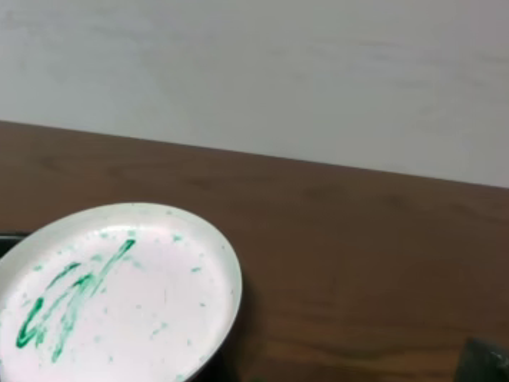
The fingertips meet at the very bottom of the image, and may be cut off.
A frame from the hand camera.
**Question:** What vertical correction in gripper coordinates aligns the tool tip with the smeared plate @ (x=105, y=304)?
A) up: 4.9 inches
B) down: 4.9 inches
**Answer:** B

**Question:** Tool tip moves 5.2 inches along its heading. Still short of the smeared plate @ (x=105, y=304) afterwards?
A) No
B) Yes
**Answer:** B

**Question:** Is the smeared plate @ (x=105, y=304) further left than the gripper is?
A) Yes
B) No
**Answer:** A

